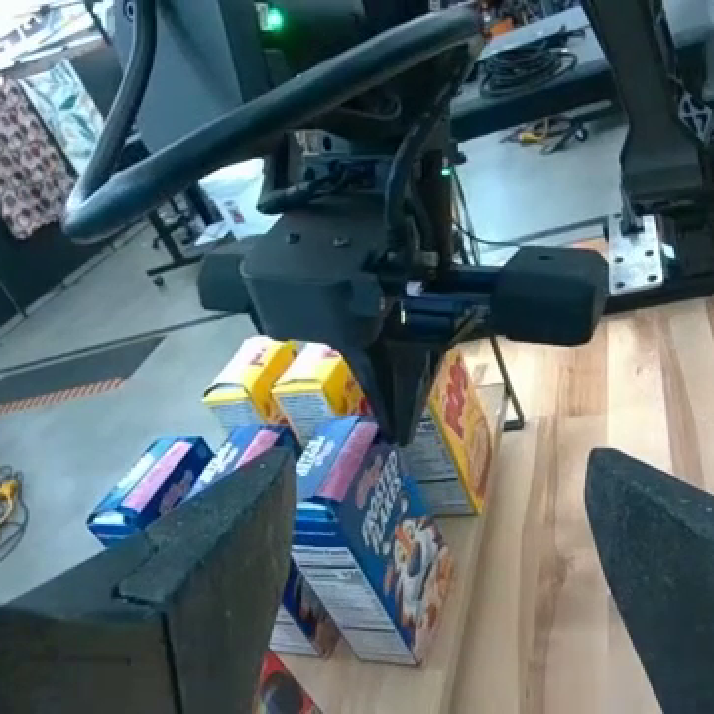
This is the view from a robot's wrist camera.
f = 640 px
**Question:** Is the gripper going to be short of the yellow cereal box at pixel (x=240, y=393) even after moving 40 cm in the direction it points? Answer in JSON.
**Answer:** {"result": false}

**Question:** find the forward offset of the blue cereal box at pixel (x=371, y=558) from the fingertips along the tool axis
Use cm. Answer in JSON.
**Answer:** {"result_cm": 16.3}

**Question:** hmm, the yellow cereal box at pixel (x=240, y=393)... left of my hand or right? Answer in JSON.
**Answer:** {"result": "left"}

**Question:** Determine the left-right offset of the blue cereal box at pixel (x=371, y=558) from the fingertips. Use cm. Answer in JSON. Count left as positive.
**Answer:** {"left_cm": 1.7}

